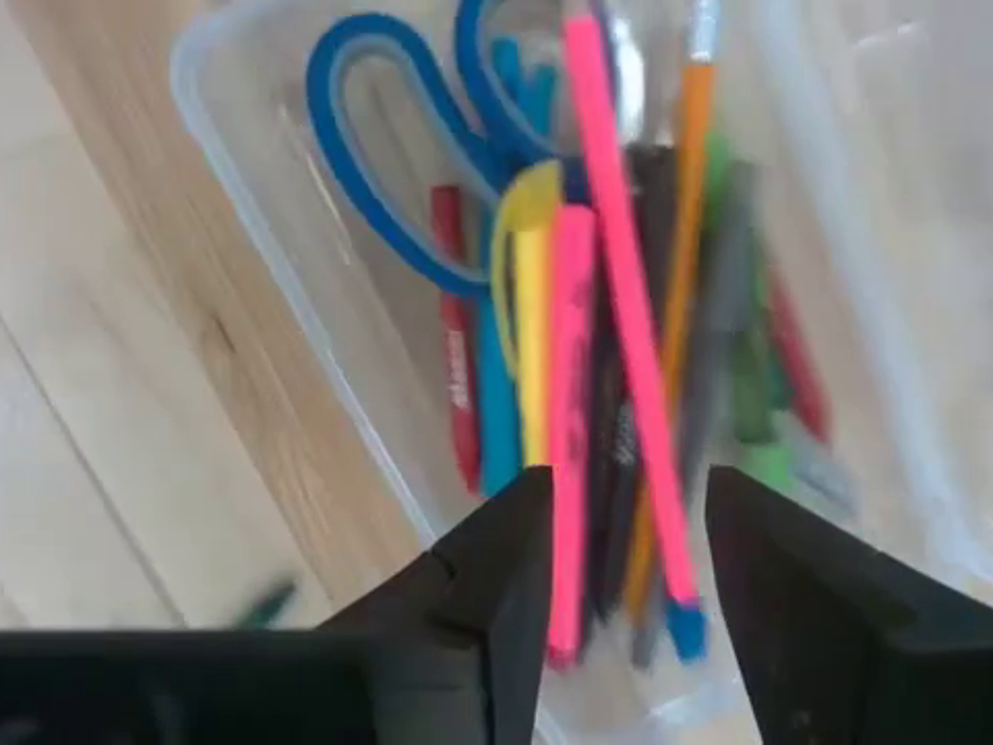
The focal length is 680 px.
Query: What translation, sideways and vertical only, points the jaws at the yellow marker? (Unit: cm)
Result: left 2.1, up 2.5
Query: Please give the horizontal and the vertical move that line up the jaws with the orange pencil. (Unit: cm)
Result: right 1.7, up 3.3
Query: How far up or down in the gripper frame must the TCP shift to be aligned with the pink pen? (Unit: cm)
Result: up 2.0
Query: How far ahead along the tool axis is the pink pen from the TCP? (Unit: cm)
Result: 5.5
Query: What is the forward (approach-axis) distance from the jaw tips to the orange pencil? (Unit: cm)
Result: 6.6
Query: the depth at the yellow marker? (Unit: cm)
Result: 15.2
